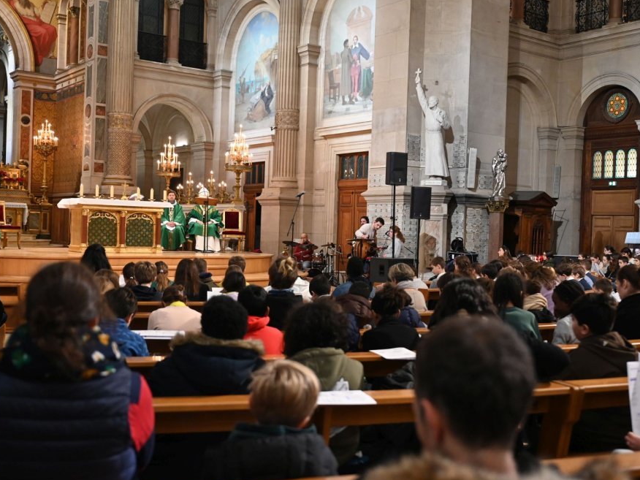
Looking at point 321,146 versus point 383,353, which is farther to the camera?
point 321,146

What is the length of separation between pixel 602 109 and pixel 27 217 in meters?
16.5

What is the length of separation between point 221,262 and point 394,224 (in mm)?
3388

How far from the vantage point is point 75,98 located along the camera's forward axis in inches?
873

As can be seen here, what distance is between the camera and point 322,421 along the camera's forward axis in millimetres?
3135

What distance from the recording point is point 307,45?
2039 centimetres

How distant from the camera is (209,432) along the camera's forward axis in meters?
3.36

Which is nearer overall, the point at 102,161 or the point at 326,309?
the point at 326,309

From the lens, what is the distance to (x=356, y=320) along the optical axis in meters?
5.39

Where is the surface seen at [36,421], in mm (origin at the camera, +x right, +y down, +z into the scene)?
(-786, 504, 2068)

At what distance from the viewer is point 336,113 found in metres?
20.1

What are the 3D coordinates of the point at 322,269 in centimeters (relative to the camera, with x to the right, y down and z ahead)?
(7, 70, 1770)

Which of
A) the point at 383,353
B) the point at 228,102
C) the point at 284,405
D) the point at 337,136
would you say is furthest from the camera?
the point at 228,102

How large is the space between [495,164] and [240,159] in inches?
251

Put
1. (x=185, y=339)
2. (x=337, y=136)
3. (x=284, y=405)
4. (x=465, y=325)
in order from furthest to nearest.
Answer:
(x=337, y=136), (x=185, y=339), (x=284, y=405), (x=465, y=325)

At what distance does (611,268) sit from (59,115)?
1772 cm

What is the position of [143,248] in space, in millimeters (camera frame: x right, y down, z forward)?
(-3524, 159, 14807)

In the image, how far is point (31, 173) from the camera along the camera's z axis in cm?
2315

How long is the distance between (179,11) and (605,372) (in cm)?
2177

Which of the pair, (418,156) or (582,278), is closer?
(582,278)

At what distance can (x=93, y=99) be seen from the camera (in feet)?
68.5

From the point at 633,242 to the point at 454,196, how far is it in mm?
4770

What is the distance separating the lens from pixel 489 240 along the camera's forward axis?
1578cm
